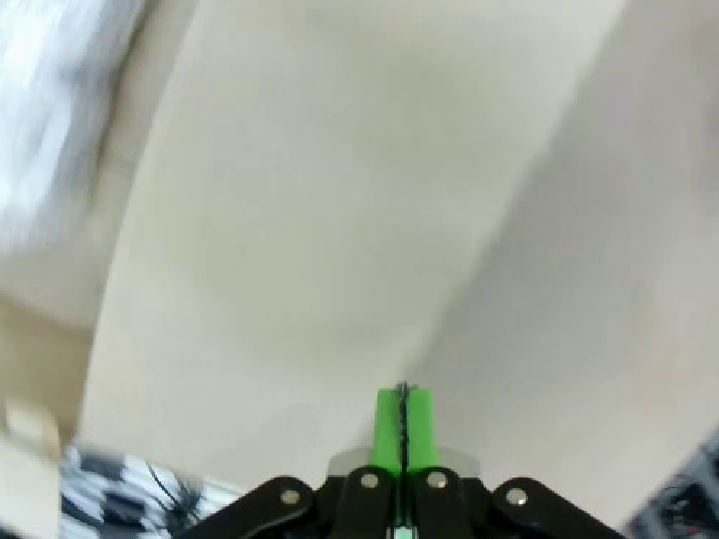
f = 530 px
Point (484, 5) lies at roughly 149 mm from the camera.
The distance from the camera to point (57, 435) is 222 mm.
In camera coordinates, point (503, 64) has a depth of 158 mm.
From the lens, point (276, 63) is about 155 mm away.
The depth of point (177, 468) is 237 mm.
